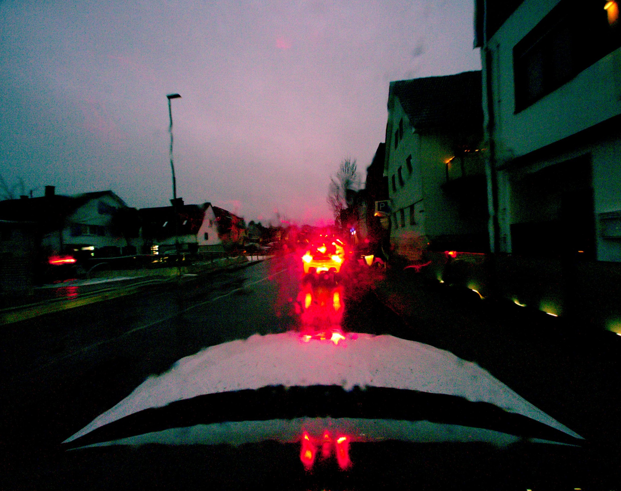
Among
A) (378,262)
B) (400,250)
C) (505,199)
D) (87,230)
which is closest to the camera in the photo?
(505,199)

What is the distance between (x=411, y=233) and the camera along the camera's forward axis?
14473 millimetres

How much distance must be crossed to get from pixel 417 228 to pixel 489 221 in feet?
19.8

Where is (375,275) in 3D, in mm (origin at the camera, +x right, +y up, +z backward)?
(2583, -1335, -9905)

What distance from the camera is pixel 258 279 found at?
10.1 metres

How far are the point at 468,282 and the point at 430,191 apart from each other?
8051 mm

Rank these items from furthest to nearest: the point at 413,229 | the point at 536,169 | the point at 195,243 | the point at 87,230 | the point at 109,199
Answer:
the point at 195,243
the point at 109,199
the point at 87,230
the point at 413,229
the point at 536,169

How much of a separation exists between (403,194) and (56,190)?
113 feet

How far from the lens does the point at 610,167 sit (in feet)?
14.2

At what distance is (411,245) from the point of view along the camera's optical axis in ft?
47.9

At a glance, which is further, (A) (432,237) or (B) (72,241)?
(B) (72,241)

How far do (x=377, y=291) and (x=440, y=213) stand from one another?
731 cm

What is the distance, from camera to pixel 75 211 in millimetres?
21919

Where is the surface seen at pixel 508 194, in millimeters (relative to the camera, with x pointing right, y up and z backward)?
(5519, 1398, -6605)

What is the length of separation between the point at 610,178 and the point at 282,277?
9825mm

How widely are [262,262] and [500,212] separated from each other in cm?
1638

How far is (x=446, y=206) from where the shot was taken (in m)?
11.9

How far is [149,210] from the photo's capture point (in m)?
43.4

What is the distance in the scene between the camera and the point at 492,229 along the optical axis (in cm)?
723

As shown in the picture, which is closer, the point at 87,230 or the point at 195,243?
the point at 87,230

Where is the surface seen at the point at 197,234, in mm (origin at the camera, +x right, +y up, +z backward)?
(-19467, 1569, -38440)

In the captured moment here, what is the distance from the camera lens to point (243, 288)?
8.26m

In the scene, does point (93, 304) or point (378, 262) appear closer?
point (93, 304)
